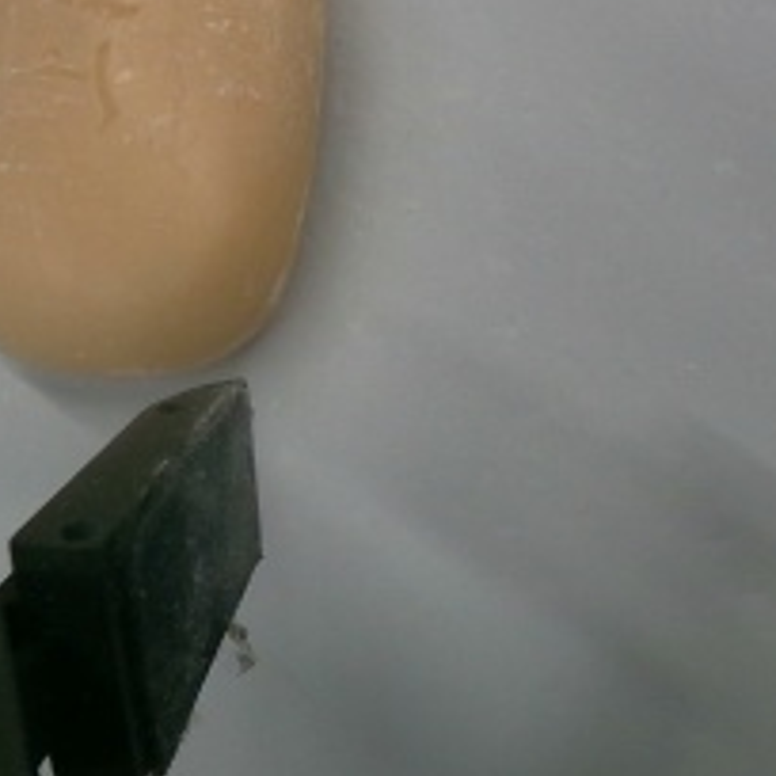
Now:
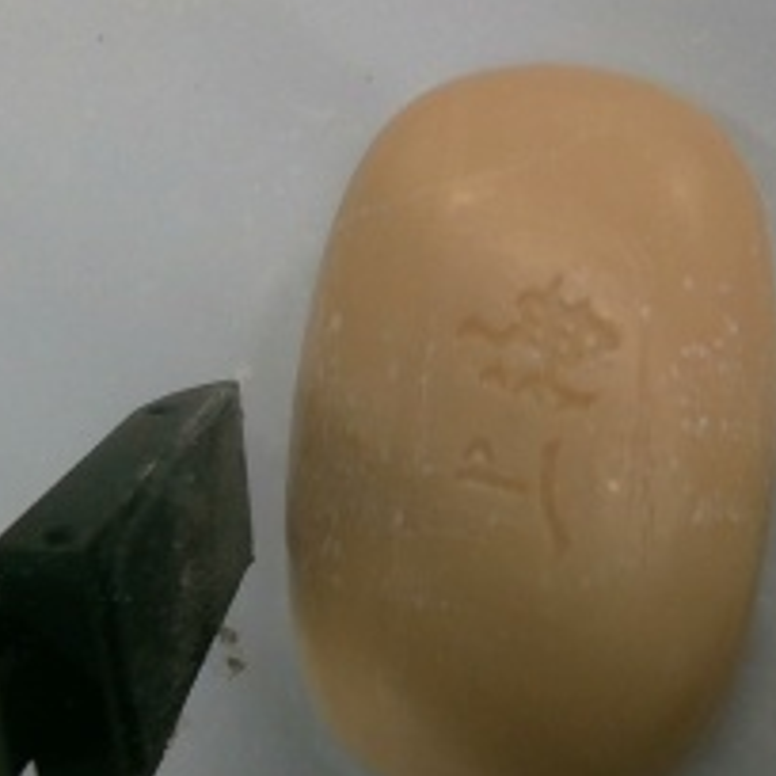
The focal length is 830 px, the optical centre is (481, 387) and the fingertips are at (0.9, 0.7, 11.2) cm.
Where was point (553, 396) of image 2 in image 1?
[107, 10]
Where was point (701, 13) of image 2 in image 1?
out of view
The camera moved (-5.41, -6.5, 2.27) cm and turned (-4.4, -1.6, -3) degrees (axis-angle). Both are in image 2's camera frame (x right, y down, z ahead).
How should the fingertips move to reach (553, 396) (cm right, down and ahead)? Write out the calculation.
In image 1: (107, 10)
Lens distortion: small
With the camera's turn undone = (107, 10) rotated by (4.4, 1.6, 3) degrees = (143, -84)
Shift in y = -84 - 396 = -480 px
Pixels from centre = -84 - 387 = -471 px
Depth = (focal length * move down - pixels from centre * move ahead) / shift = (830 * (-6.5) - (-471) * 2.27) / (-480) = (-5395 - (-1069.17)) / (-480) = -4325.83 / (-480) = 9.0 cm
Right of the camera = (x - centre x) * depth / focal length = (553 - 481) * 9.0 / 830 = 0.8 cm
Down from the camera = (y - centre y) * depth / focal length = (396 - 387) * 9.0 / 830 = 0.1 cm
From the fingertips = (right, down, depth) - fingertips = (0.8, 0.1, 9.0) - (0.9, 0.7, 11.2) = (-0.1, -0.6, -2.2) cm
Between the fingers? maybe
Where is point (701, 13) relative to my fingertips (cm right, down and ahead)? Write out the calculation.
In image 1: out of view, so can't triangulate
Depth by eye ~ 11.8 cm
Right of the camera = (x - centre x) * depth / focal length = (701 - 481) * 11.8 / 830 = 3.1 cm
Down from the camera = (y - centre y) * depth / focal length = (13 - 387) * 11.8 / 830 = -5.3 cm
From the fingertips = (right, down, depth) - fingertips = (3.1, -5.3, 11.8) - (0.9, 0.7, 11.2) = (2.2, -6.0, 0.6) cm
Between the fingers? no
